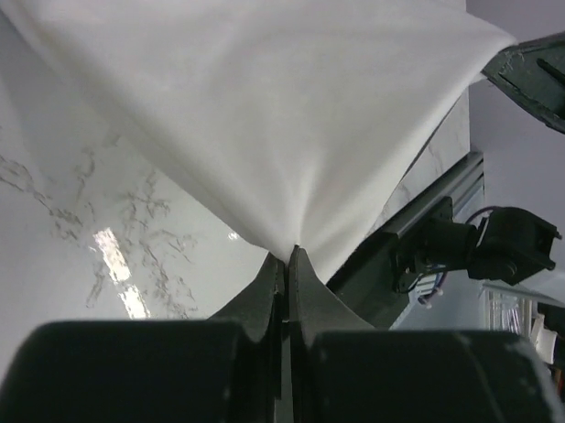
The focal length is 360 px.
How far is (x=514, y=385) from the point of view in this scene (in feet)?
0.10

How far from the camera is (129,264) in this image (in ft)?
0.70

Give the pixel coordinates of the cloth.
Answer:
(267, 109)

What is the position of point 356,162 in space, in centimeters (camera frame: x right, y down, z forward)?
(3.8, -2.5, 18.5)

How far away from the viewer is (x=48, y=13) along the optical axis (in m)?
0.16

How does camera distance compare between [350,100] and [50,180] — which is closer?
[50,180]

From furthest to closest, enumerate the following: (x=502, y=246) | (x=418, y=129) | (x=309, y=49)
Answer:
(x=502, y=246), (x=309, y=49), (x=418, y=129)

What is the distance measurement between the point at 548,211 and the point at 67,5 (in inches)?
31.49

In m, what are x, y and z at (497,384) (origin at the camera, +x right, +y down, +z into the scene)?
(0.018, 0.015, 0.030)

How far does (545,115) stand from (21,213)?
0.33m

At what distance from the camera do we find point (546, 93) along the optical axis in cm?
23.9

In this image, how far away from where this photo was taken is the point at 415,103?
0.672 ft

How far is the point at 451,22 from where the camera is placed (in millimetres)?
235

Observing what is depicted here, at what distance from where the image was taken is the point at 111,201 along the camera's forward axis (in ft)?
0.67

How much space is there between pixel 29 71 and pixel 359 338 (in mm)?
201

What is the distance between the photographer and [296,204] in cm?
16.0

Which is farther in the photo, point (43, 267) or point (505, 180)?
point (505, 180)

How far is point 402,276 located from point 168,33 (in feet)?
1.28
